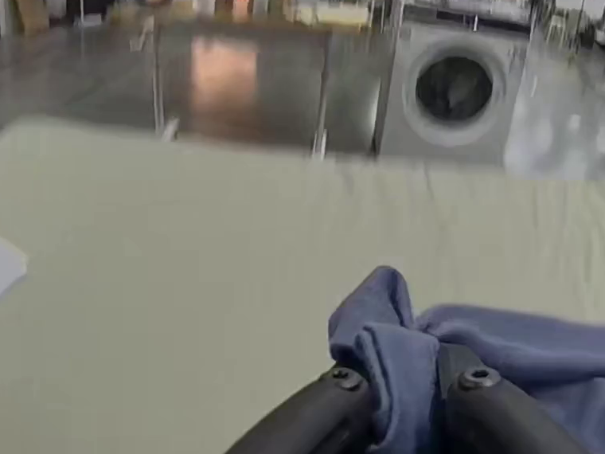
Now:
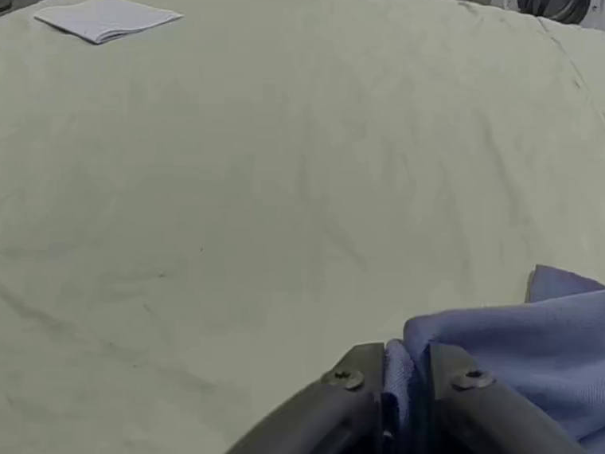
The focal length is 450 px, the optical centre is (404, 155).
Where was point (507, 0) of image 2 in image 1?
[405, 92]
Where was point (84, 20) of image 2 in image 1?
out of view
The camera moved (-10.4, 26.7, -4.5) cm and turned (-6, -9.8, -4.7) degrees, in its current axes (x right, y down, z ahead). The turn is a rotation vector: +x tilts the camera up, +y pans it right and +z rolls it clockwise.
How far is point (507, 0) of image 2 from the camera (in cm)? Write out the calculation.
Same point in image 1: (405, 92)
Lens distortion: too large to triangulate
Estimated depth: about 196.2 cm
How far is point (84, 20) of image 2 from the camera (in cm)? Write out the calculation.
Same point in image 1: out of view, so can't triangulate
Estimated depth: about 53.6 cm
